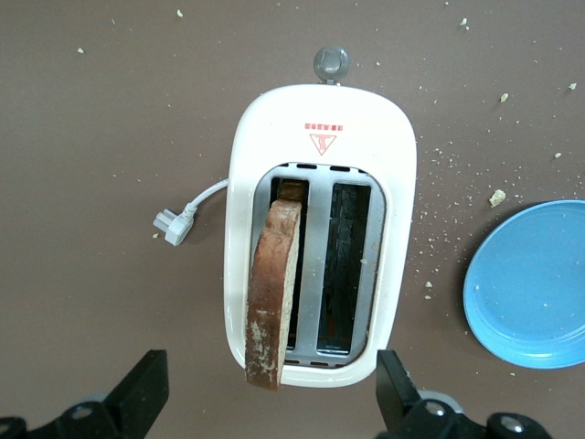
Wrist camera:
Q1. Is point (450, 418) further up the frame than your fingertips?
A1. No.

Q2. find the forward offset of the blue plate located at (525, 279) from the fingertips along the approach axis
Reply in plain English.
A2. The fingertips would draw level with the blue plate located at (525, 279) after a forward move of 24.2 centimetres.

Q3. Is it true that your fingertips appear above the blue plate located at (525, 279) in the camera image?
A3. No.

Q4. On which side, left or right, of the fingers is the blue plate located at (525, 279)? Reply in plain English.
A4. With respect to the fingers, the blue plate located at (525, 279) is located on the right.

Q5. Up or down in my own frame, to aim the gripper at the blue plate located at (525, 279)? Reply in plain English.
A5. To aim directly at the blue plate located at (525, 279), the end effector must shift, in its own frame, down.

